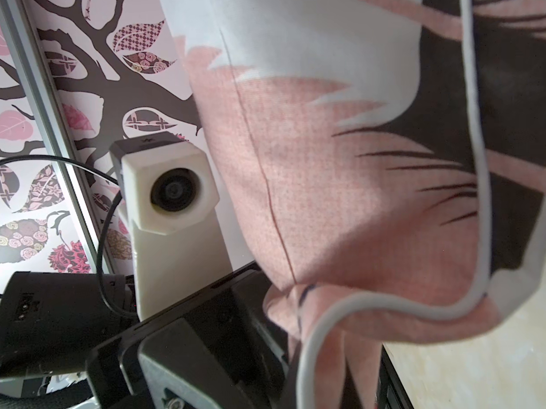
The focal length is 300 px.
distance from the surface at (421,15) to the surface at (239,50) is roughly 5.2cm
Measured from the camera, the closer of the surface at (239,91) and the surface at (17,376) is the surface at (239,91).
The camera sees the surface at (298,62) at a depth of 7.9cm.
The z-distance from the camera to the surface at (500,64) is 7.3cm.
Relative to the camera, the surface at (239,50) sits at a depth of 8.3cm.
